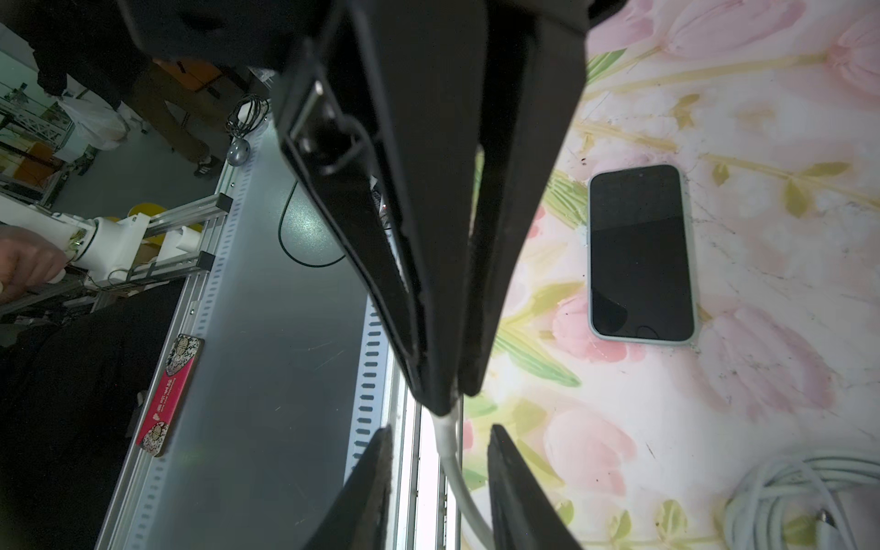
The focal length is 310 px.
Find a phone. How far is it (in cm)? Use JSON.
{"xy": [643, 308], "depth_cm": 24.8}
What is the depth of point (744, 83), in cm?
28.0
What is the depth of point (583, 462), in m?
0.243
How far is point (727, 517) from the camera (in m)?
0.194
